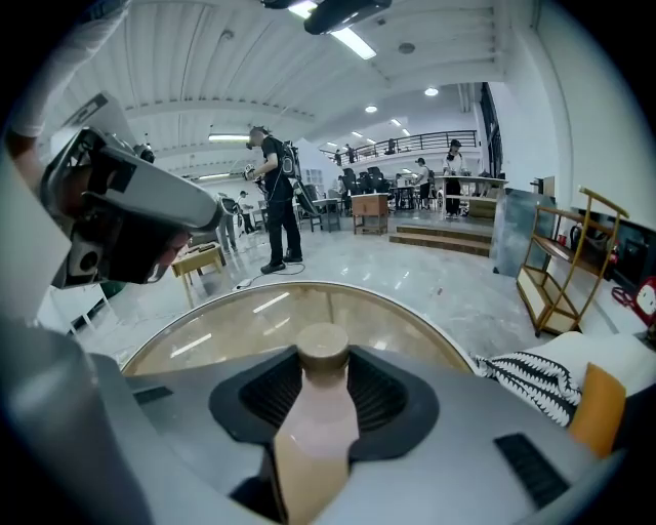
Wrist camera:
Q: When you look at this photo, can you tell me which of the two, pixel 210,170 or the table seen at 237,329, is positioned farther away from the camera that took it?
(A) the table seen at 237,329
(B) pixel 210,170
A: (B) pixel 210,170
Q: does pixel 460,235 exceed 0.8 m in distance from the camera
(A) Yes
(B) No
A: (A) Yes
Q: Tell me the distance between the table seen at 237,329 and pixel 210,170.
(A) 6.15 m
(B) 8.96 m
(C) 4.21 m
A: (A) 6.15 m
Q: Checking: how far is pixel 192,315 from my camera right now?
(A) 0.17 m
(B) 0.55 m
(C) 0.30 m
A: (C) 0.30 m
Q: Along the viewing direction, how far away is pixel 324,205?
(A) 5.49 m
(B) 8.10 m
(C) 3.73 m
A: (C) 3.73 m
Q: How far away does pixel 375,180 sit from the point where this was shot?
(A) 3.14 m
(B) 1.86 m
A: (A) 3.14 m
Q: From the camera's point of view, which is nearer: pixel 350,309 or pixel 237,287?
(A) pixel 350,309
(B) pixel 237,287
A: (A) pixel 350,309
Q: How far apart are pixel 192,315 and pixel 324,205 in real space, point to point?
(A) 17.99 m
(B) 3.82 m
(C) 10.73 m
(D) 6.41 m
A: (B) 3.82 m
